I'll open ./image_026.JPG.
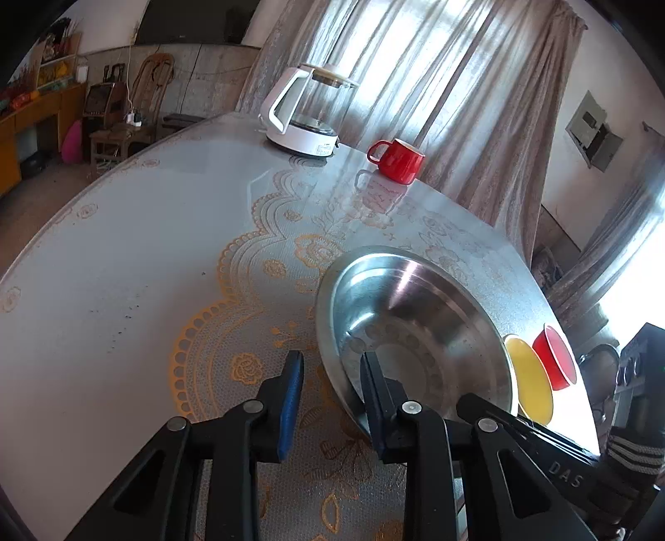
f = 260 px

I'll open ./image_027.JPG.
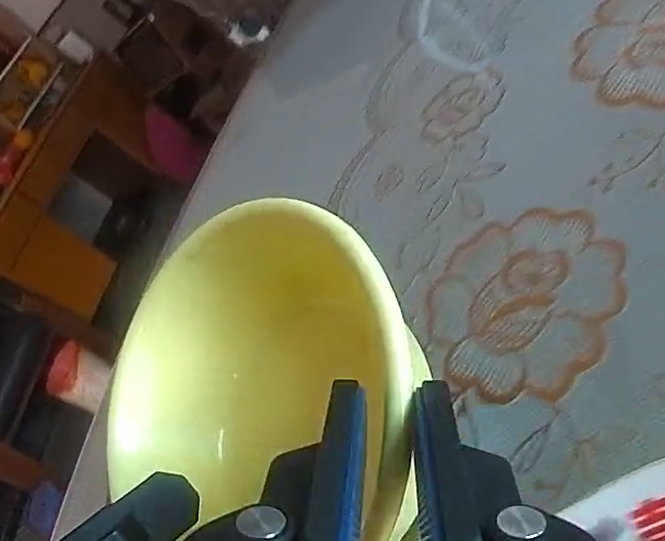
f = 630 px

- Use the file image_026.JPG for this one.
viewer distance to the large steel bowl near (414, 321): 21cm
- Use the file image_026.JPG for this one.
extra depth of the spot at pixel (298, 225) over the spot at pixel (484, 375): 9cm
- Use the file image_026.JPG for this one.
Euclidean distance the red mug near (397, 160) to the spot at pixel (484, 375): 47cm
